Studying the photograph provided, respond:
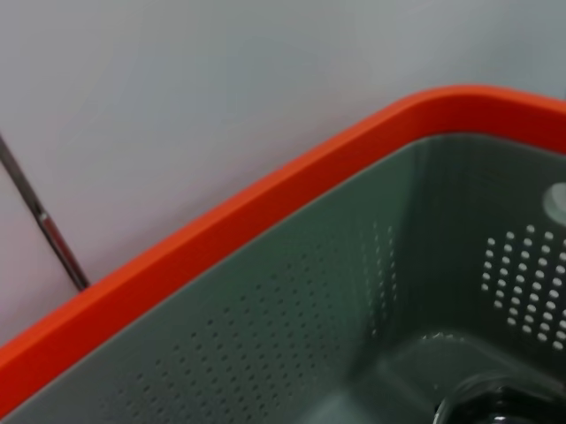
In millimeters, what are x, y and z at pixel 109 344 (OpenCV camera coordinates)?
(-72, 56, 234)

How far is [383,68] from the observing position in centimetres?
30.0

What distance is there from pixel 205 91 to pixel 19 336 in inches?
5.05

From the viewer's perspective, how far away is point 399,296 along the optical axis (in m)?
0.365

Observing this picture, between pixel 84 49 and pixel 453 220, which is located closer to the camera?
pixel 84 49

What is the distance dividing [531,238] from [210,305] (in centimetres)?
17.8

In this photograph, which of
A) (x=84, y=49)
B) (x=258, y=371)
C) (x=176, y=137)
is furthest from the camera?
(x=258, y=371)

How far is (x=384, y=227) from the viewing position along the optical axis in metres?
0.318

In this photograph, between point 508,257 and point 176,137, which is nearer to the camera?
point 176,137

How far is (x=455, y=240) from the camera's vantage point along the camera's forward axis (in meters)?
0.333

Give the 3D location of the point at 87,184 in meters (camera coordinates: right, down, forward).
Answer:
(-0.081, -0.014, 0.233)

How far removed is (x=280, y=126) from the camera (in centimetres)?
27.9

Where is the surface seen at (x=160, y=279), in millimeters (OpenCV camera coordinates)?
(-51, 28, 237)

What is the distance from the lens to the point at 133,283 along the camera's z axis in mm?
230

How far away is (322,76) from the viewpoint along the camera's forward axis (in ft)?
0.911

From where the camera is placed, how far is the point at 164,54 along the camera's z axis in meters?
0.224

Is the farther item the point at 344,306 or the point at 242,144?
the point at 344,306

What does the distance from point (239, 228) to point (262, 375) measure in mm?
108

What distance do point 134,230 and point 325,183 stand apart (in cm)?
9.7

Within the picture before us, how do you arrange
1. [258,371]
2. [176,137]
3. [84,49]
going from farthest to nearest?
[258,371], [176,137], [84,49]

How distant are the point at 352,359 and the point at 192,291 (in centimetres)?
16.3

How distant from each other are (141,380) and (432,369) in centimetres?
21.5

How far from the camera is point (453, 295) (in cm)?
36.6
